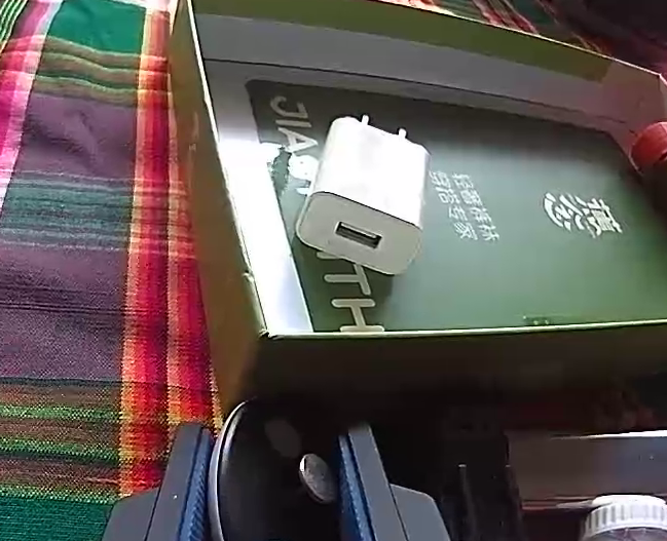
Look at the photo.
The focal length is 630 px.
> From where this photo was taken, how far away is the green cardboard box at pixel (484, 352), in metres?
Depth: 0.138m.
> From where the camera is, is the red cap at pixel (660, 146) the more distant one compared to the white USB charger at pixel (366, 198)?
yes
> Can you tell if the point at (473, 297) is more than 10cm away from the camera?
yes
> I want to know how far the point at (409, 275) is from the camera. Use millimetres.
Close to 186mm.
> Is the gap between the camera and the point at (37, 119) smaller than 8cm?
no
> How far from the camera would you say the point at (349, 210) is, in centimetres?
I'd say 16.8cm.
